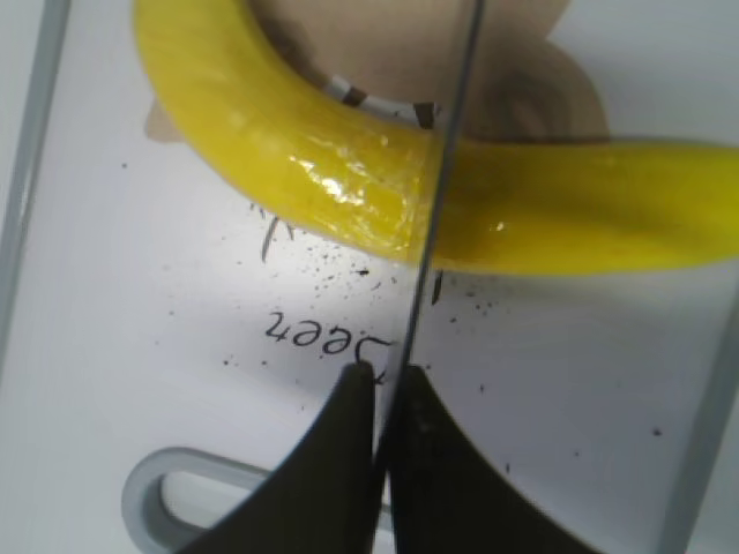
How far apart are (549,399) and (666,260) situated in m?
0.06

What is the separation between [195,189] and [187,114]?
35 millimetres

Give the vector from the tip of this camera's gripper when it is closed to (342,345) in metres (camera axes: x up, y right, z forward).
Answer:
(0.005, -0.011, 0.056)

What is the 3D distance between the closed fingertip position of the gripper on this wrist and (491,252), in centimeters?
4.8

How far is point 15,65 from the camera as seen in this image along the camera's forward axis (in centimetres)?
18.2

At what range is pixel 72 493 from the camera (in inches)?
7.54

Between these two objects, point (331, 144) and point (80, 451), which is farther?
point (80, 451)

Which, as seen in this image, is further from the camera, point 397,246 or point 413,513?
point 397,246

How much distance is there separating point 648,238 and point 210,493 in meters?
0.15

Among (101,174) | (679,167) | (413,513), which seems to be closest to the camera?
(413,513)

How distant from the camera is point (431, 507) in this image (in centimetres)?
7.1

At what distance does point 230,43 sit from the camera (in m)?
0.14

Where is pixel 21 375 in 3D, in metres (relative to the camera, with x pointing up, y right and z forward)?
(-0.039, -0.116, 0.189)

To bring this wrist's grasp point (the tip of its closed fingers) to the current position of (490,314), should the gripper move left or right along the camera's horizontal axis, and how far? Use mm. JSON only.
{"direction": "right", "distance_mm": 33}

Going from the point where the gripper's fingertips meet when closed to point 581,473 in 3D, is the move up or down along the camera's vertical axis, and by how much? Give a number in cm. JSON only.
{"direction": "down", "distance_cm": 3.2}

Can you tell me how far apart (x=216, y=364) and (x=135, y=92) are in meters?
0.09

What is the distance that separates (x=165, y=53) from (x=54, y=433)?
5.12 inches

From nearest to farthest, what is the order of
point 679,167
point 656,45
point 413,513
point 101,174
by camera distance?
1. point 413,513
2. point 679,167
3. point 656,45
4. point 101,174

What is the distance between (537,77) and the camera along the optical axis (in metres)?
0.16

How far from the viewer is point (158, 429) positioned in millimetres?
185

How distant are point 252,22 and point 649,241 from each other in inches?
4.41

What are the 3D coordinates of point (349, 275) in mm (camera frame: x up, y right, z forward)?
(-5, -7, 174)

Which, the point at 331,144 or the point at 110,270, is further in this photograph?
the point at 110,270

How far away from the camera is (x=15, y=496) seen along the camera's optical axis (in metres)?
0.19

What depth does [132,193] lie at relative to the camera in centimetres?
17.9

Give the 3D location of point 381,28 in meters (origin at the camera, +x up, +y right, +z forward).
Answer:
(0.066, 0.003, 0.164)

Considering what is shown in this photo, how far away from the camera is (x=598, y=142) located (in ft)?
0.53
